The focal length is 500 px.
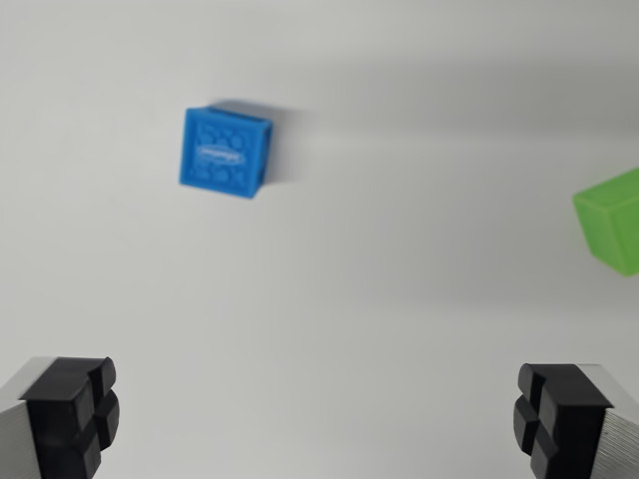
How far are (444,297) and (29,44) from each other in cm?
38.3

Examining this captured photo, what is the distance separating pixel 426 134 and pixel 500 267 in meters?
0.128

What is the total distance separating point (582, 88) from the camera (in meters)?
0.380

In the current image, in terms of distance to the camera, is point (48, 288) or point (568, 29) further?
point (48, 288)

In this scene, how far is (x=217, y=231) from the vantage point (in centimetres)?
42.1

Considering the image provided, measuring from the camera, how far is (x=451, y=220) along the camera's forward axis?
0.411 metres

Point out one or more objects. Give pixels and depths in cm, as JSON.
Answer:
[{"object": "plain white table", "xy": [399, 319], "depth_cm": 43.8}]

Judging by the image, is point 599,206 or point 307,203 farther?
point 307,203

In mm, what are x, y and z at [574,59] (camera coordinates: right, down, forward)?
(181, -134, 375)

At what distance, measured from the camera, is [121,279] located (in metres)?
0.436

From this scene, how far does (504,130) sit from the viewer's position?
0.390 metres

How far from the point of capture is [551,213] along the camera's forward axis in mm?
407

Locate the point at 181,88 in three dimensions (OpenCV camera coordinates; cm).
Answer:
(-11.2, -11.7, 38.9)

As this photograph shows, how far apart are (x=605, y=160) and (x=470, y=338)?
0.180 meters

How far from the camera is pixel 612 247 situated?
1.209ft

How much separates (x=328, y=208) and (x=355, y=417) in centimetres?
19.9

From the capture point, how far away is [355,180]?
1.329 ft

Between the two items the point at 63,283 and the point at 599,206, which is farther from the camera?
the point at 63,283
